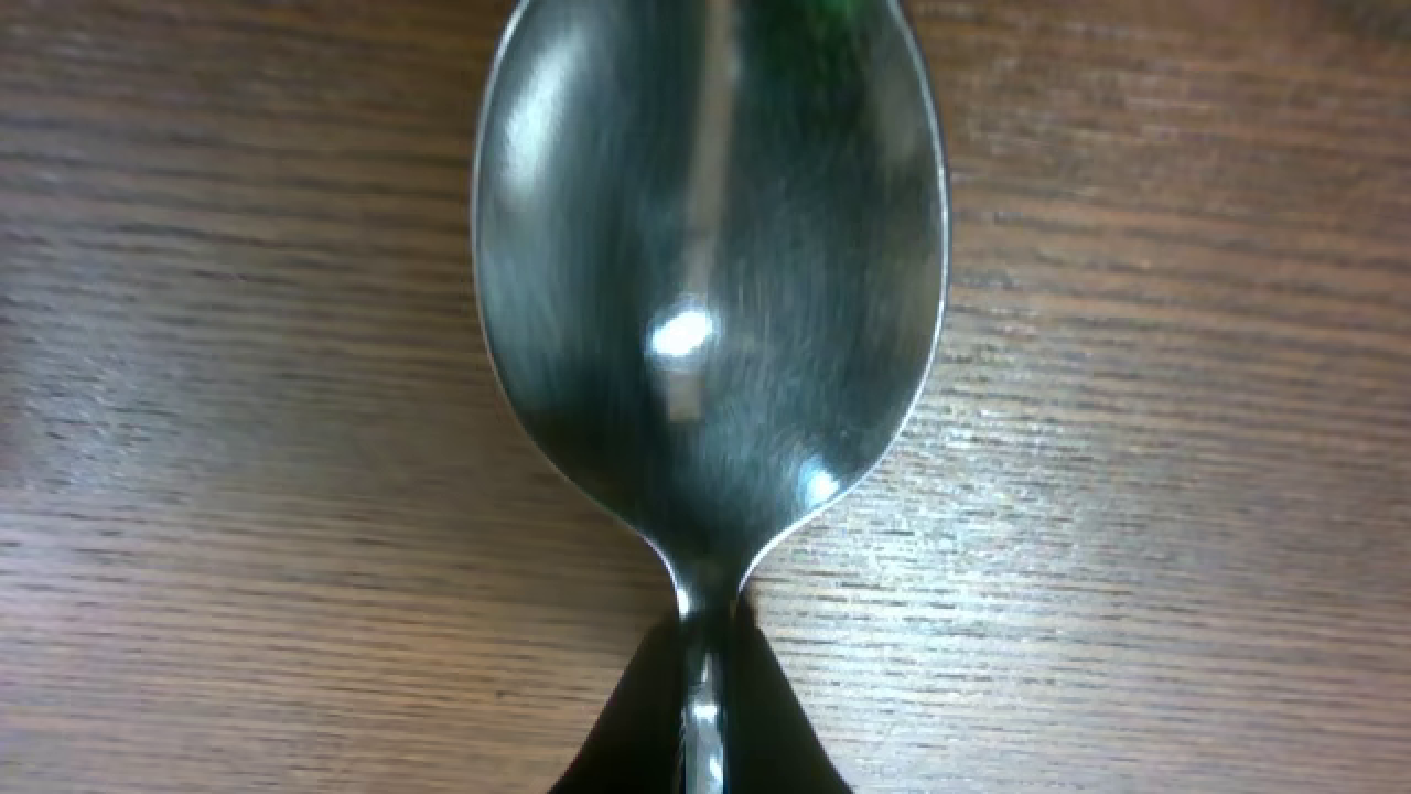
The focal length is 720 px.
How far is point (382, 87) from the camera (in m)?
0.07
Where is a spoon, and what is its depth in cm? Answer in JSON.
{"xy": [713, 212], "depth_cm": 7.2}
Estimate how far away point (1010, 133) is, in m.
0.07
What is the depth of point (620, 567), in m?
0.09
